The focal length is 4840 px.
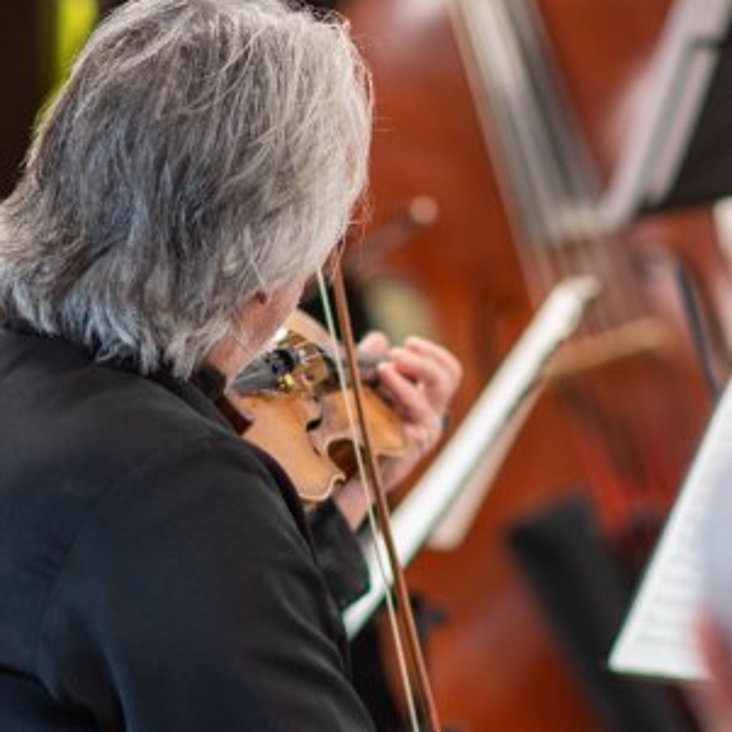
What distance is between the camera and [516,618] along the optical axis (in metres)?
6.47

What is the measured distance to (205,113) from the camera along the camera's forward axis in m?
3.17

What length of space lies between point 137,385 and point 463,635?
3335mm

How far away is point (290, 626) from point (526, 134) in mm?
3788

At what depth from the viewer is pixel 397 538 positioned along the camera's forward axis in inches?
164

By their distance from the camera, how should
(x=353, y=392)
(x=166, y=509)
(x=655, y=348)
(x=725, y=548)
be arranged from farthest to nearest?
(x=655, y=348) > (x=353, y=392) > (x=166, y=509) > (x=725, y=548)

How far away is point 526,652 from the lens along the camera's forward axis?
21.3ft

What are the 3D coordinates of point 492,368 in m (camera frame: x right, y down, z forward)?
(0.17, 0.00, 6.54)

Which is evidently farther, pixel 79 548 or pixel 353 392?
pixel 353 392

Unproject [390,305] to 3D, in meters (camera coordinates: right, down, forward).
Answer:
(0.05, -0.13, 10.74)

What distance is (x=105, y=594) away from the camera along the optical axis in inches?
118

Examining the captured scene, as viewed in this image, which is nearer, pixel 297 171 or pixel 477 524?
pixel 297 171

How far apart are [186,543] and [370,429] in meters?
0.87

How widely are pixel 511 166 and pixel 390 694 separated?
1.33 meters

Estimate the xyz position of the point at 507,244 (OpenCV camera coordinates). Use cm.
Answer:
(19, -17, 667)

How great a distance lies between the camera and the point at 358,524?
3961 millimetres

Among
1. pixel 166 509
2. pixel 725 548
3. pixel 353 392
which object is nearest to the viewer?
pixel 725 548

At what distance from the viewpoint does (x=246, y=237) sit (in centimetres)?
319

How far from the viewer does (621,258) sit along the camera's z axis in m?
6.59

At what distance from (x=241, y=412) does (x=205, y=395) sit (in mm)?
259

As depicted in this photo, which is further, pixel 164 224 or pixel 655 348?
pixel 655 348

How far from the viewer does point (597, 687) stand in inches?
253

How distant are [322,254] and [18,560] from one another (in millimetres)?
344
